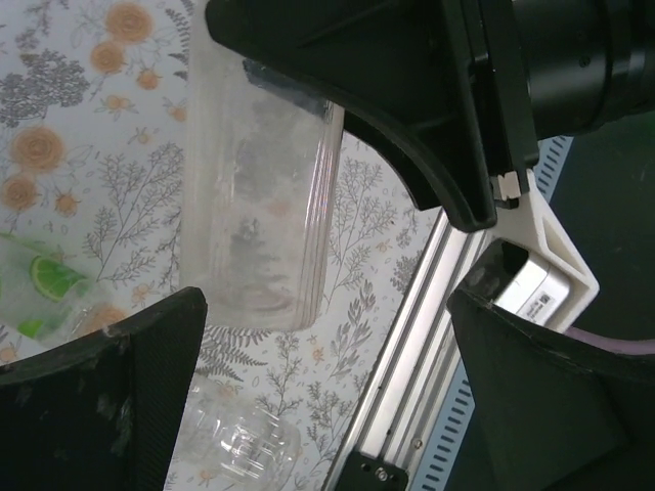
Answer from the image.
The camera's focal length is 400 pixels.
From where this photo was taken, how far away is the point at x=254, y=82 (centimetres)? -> about 15.1 centimetres
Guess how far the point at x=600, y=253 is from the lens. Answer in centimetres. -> about 50.7 centimetres
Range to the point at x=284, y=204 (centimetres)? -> about 15.6 centimetres
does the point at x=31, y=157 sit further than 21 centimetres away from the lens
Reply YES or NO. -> YES
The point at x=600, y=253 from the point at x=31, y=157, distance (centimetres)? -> about 63.8 centimetres
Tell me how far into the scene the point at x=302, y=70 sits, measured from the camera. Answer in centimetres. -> about 13.7 centimetres
